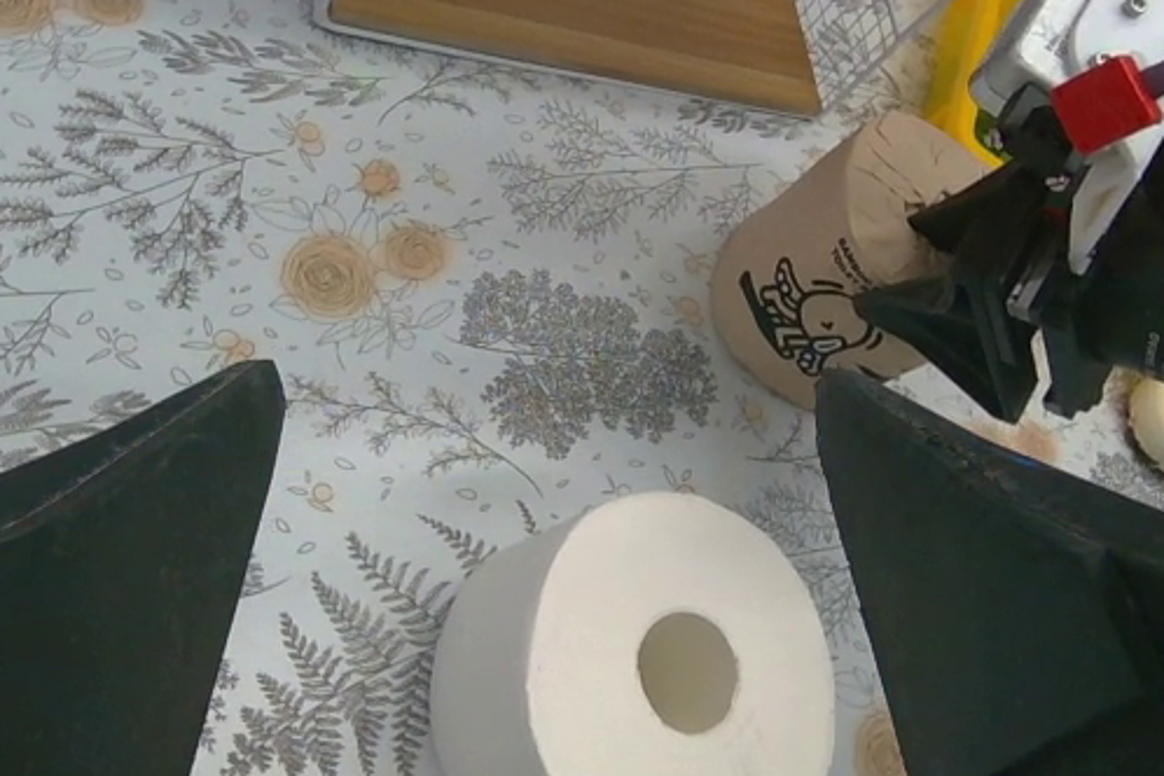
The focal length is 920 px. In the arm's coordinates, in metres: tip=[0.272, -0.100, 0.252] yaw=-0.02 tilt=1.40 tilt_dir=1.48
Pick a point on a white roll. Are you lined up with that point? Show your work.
White roll: pixel (643, 679)
Where the gripper would land if lowered straight down: (292, 607)
Error right in the picture ≈ 0.098 m
Error up in the picture ≈ -0.027 m
Picture right, in the arm's axes = (cos(yaw), sin(yaw)) = (cos(-0.02), sin(-0.02)) = (1.000, -0.020)
Picture up, in the arm's axes = (-sin(yaw), cos(yaw)) = (0.020, 1.000)
Move = error right × picture right + error up × picture up = 0.098 × (1.000, -0.020) + (-0.027) × (0.020, 1.000) = (0.097, -0.029) m
Goal = tip + move = (0.272, -0.100) + (0.097, -0.029) = (0.369, -0.129) m
Length of the move = √(0.097² + (-0.029)²) = 0.101 m
Lined up (within 0.02 m)? 0.101 ≥ 0.02, so no
